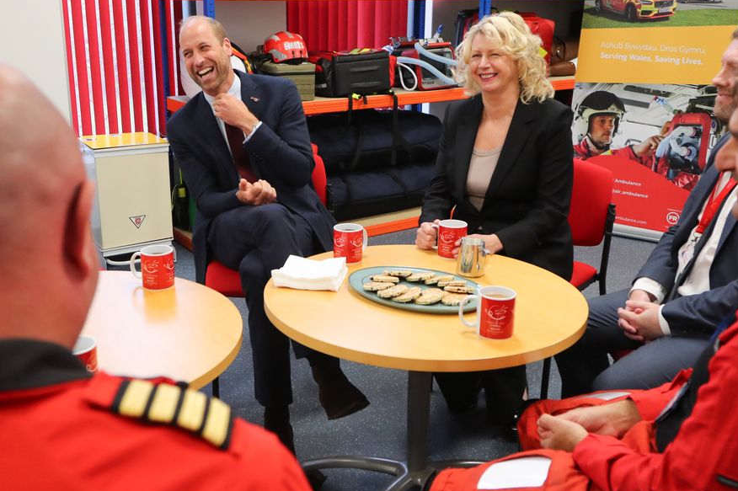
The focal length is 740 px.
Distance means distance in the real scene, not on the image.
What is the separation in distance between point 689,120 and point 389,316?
3.13 meters

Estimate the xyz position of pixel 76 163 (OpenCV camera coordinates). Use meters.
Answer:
(-0.24, -0.07, 0.60)

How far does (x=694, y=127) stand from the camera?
4.16 m

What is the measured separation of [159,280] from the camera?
1.83 m

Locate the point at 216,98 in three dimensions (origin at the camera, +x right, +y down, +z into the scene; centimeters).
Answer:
(-55, -53, 265)

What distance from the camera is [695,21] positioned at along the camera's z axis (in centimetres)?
405

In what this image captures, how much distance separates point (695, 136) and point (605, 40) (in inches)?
30.5

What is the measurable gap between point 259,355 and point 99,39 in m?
2.53

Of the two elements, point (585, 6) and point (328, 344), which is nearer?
point (328, 344)

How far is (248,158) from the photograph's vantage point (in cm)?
271

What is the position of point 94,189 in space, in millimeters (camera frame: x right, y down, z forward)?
(-232, -47, 624)

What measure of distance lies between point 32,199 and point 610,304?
1958mm

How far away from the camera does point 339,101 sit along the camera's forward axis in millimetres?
3960

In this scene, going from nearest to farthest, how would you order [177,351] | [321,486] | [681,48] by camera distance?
[177,351] → [321,486] → [681,48]

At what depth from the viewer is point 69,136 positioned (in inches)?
23.8

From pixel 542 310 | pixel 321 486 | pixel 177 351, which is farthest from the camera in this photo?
pixel 321 486

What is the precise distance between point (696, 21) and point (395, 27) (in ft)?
6.42

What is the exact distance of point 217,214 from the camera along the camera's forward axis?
2590 millimetres

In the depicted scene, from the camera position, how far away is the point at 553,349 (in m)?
1.59

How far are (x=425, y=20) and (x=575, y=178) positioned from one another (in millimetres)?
2862

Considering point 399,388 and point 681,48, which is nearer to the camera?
point 399,388

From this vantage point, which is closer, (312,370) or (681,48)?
(312,370)

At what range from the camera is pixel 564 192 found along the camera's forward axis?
97.0 inches
